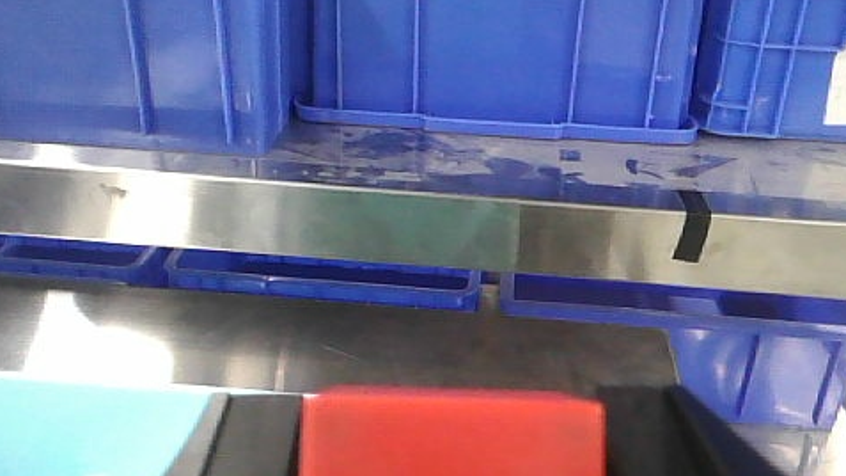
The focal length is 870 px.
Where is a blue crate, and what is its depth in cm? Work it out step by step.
Pixel: (485, 29)
Edges: (314, 21), (695, 36)
Span in the image = sqrt((695 - 314)^2 + (36 - 21)^2) = 381 px
True span ≈ 32.2 cm
Distance = focal length * true span / span in the image = 870 * 32.2 / 381 = 73.5 cm
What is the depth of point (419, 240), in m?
0.626
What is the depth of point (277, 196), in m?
0.620
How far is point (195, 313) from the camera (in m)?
0.649
